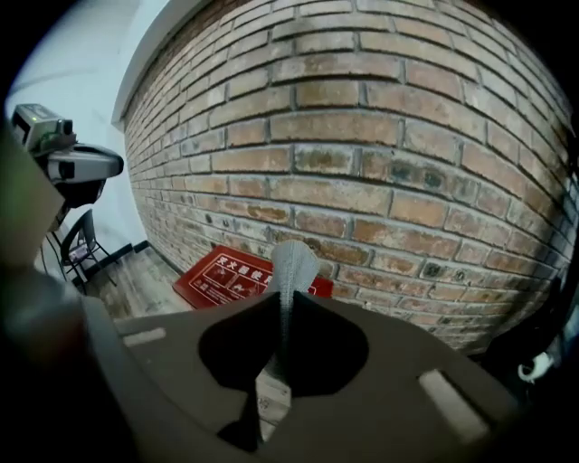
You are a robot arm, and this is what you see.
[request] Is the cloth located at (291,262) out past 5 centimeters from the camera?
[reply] Yep.
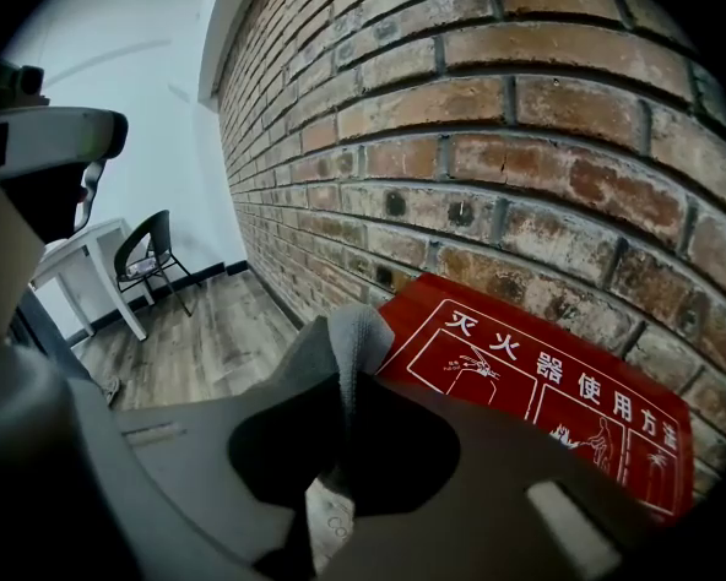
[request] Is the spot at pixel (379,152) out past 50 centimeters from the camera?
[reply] Nope.
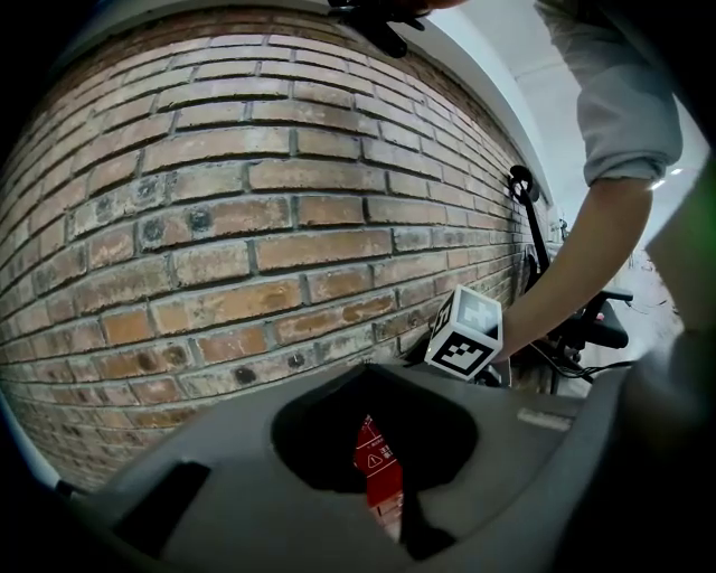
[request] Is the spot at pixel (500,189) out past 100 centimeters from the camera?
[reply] Nope.
